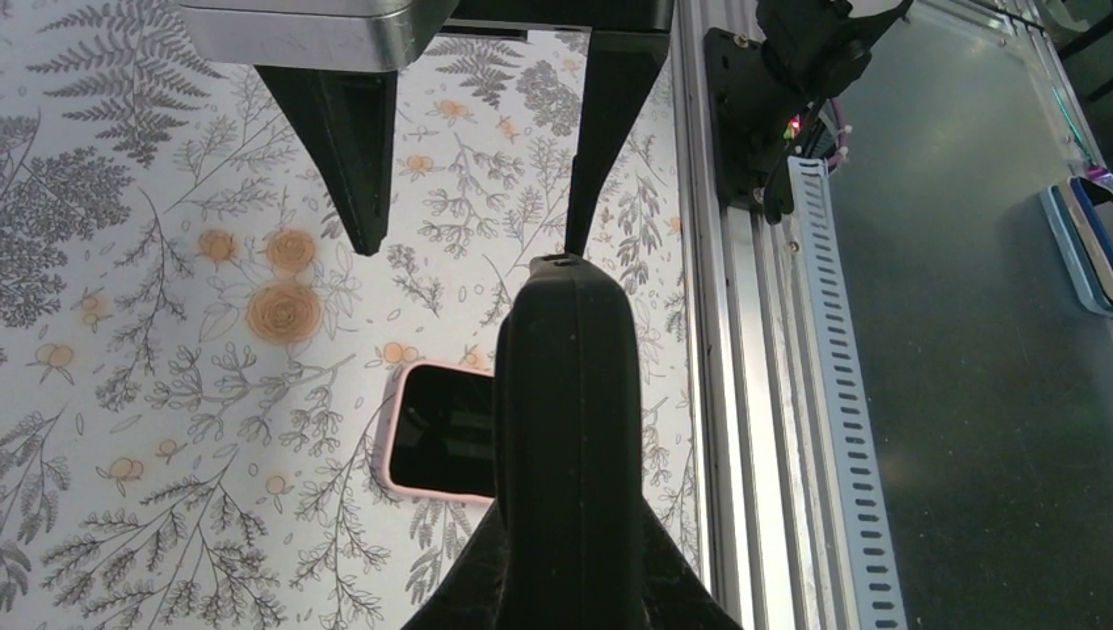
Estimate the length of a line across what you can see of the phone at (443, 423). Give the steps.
True size ≈ 7.4 cm
Endpoints: (435, 498), (451, 365)
Apparent size = √((451 - 435)² + (498 - 365)²) = 134 px
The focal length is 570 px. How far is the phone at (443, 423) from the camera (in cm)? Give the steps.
Distance from the camera = focal length × true size / apparent size = 570 × 7.4 / 134 = 31.5 cm
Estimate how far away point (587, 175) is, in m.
0.169
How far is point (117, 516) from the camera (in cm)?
26.6
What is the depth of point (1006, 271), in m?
0.556
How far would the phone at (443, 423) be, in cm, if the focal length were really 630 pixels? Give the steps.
Distance from the camera = focal length × true size / apparent size = 630 × 7.4 / 134 = 34.8 cm
